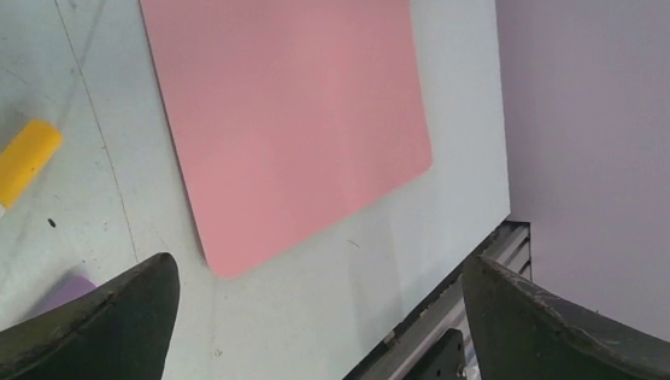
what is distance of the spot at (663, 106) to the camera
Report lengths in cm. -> 49.5 centimetres.
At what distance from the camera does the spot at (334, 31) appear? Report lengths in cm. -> 30.5 centimetres.
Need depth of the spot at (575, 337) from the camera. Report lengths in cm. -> 8.8 centimetres.
